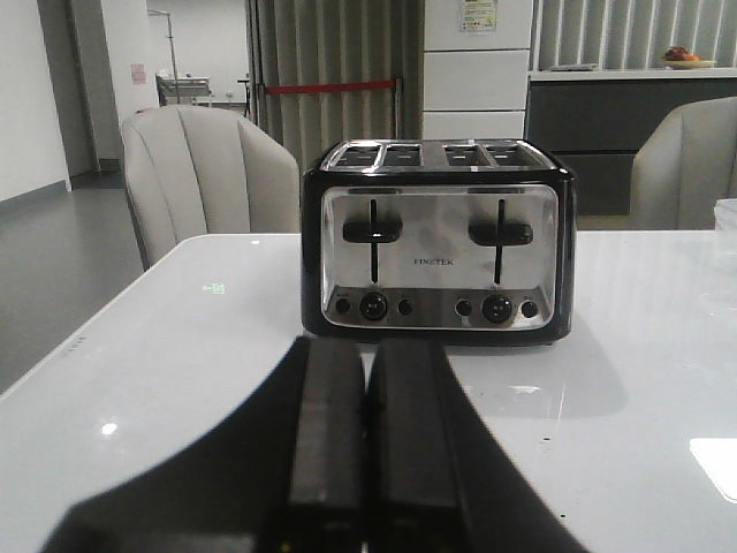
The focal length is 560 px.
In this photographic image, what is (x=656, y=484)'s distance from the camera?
375 millimetres

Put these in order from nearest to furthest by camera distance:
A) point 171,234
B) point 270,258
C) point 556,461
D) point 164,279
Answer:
1. point 556,461
2. point 164,279
3. point 270,258
4. point 171,234

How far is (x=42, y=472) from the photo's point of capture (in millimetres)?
399

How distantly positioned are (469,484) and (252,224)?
165.9cm

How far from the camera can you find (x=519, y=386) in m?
0.491

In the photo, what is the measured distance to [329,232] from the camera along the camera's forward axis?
1.723 feet

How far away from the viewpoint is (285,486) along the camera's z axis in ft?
0.231

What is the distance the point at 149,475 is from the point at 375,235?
44.0cm

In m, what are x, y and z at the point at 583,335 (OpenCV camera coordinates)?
(0.219, 0.087, 0.581)

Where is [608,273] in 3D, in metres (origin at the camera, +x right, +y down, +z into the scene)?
(0.316, 0.030, 0.749)

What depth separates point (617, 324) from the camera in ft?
1.989

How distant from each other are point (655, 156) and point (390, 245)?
1373 millimetres

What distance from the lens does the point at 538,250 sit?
0.513 meters

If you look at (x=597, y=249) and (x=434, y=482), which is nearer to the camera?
(x=434, y=482)

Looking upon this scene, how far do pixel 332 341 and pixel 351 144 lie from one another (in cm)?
60.7

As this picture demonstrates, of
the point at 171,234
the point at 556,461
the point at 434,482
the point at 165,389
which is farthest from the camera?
the point at 171,234

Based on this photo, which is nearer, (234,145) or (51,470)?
(51,470)

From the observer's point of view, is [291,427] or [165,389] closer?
[291,427]

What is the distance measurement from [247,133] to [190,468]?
1663 mm

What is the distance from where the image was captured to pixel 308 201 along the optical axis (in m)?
0.527

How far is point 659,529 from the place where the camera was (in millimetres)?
339

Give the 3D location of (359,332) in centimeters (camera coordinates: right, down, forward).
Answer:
(-0.9, 7.8, 54.3)
